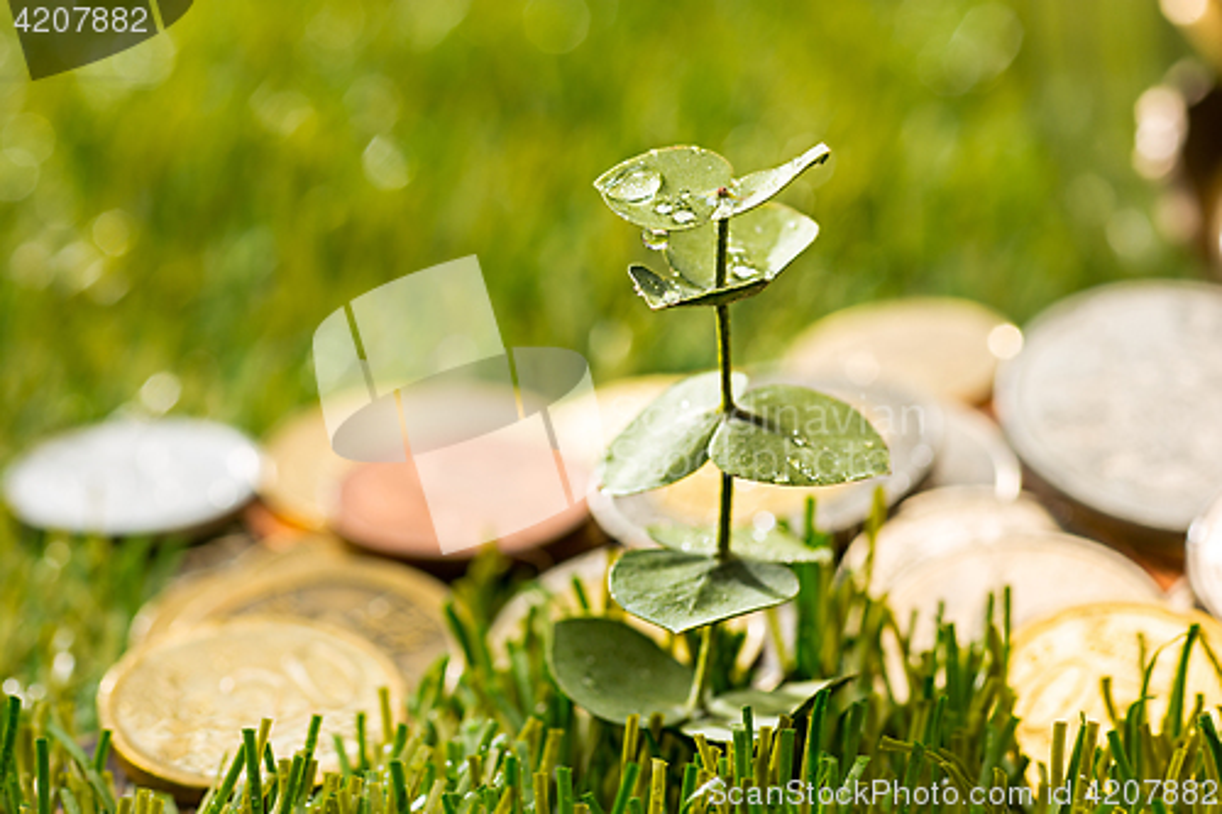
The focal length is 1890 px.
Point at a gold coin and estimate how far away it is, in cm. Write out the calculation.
Location: (238, 693)
Endpoints: (101, 722), (394, 668)
Size in the image = sqrt((394 - 101)^2 + (722 - 668)^2) = 298 px
True size: about 2.5 cm
Distance from the camera = focal length * true size / size in the image = 1890 * 2.5 / 298 = 15.9 cm
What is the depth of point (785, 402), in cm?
12.4
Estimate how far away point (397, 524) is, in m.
0.187
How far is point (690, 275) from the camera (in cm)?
11.9
